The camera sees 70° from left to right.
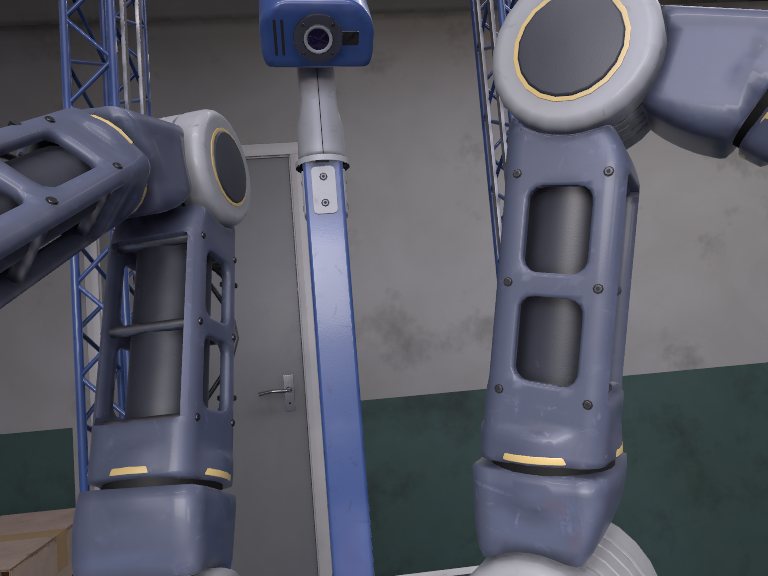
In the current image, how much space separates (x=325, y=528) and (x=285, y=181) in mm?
1432

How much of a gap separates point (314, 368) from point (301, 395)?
0.406 feet

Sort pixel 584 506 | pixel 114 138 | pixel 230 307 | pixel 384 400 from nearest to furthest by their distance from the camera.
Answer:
pixel 584 506 → pixel 114 138 → pixel 230 307 → pixel 384 400

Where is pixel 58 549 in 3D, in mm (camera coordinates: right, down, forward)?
(-804, 646, 1345)

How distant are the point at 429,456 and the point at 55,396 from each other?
1.51m

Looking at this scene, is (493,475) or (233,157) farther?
(233,157)

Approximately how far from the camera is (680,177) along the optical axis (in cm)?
242.5

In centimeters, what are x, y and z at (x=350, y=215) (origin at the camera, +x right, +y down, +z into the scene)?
(-14.1, -30.5, 229.3)

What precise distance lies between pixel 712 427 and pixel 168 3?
2.87 m

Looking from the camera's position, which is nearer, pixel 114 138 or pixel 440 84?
pixel 114 138

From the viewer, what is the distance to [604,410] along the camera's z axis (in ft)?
1.04

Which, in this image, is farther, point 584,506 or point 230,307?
point 230,307

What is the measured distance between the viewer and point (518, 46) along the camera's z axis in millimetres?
333

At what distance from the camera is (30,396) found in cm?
213.7

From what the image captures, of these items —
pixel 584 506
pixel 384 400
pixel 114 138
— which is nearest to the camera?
pixel 584 506

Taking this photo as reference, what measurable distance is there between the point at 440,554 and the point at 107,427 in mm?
2137

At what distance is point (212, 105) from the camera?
2281 millimetres

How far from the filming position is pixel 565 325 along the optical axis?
33.6cm

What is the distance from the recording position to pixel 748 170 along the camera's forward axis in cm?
245.3

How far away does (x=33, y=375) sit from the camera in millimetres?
2144

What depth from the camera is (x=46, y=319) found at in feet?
7.10

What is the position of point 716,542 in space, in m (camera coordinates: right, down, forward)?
(1.411, 1.080, 2.311)

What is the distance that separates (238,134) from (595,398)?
7.258ft
